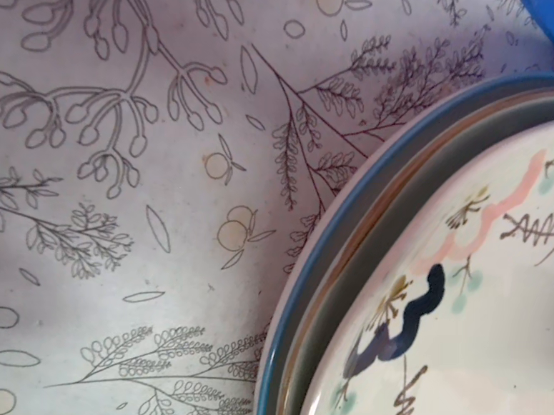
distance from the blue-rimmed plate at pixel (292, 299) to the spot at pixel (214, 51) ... 7 centimeters
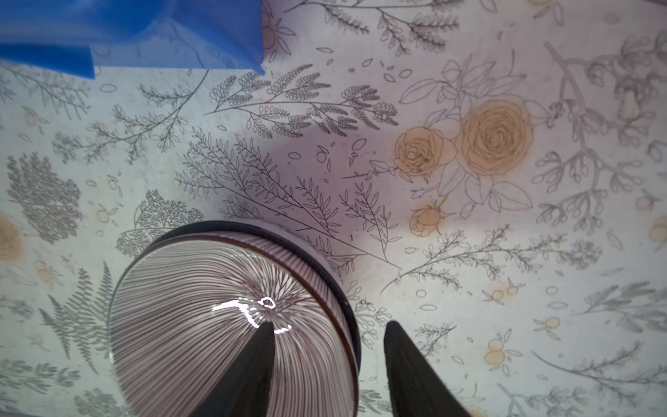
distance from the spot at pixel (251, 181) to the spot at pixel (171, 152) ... 5 centimeters
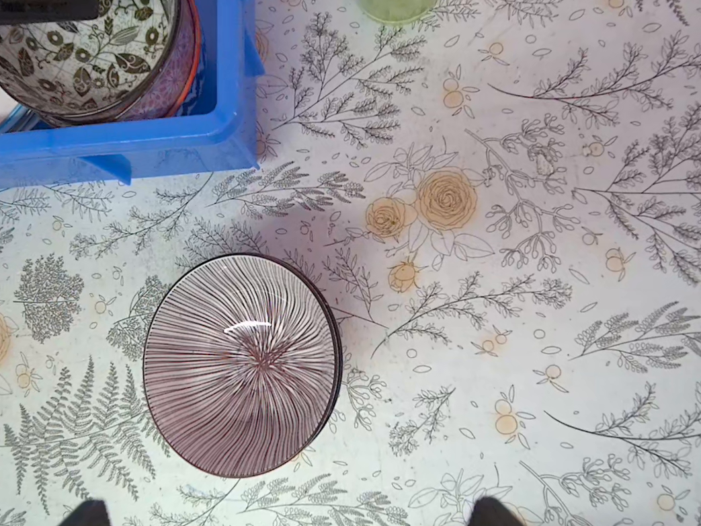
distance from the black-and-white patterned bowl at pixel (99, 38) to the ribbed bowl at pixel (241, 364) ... 22 centimeters
